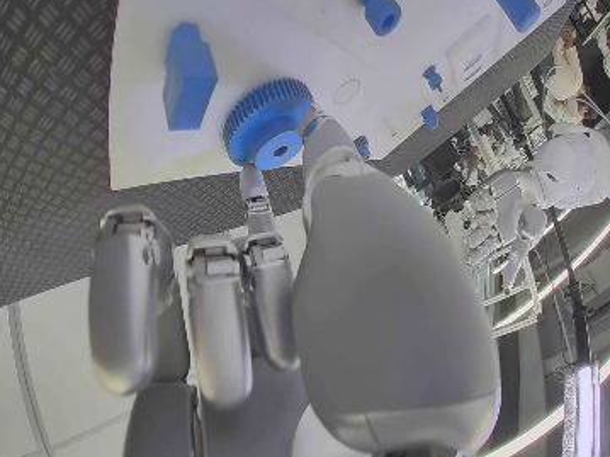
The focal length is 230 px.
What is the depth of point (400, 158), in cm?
50.7
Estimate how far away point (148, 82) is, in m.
0.073
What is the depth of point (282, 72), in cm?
11.2
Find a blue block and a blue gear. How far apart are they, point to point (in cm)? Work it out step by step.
Blue block: pixel (189, 65), depth ≈ 5.7 cm
Blue gear: pixel (264, 129), depth ≈ 12.0 cm
Gap across the image ≈ 0.9 cm
Depth gap = 12.0 − 5.7 = 6.3 cm
Total distance = √(gap across the image² + depth gap²) = √(0.9² + 6.3²) = 6.4 cm
